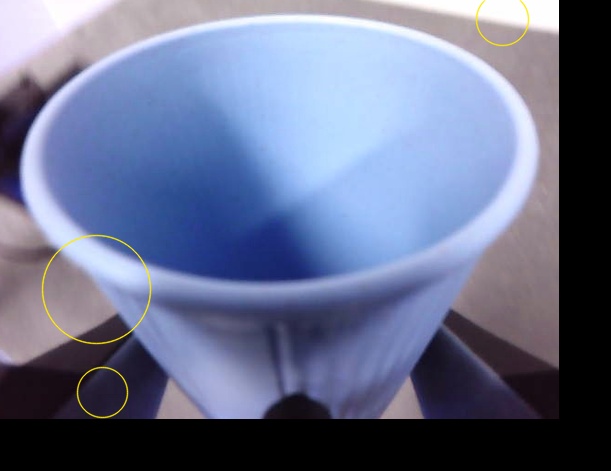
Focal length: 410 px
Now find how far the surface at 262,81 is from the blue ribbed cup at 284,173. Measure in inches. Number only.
1.1
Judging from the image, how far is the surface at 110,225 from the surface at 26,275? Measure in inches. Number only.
18.6
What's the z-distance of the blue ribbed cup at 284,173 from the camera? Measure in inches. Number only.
5.0
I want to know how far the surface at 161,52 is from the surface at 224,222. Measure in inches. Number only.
2.1
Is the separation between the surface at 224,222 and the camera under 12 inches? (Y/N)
Y.
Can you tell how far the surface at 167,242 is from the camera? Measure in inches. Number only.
4.5
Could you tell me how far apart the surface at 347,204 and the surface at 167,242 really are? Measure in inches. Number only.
2.1
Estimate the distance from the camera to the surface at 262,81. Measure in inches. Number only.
4.4
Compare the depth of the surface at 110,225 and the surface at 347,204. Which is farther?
surface at 347,204
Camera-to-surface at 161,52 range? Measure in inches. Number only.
3.9
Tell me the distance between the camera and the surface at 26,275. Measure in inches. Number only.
19.0
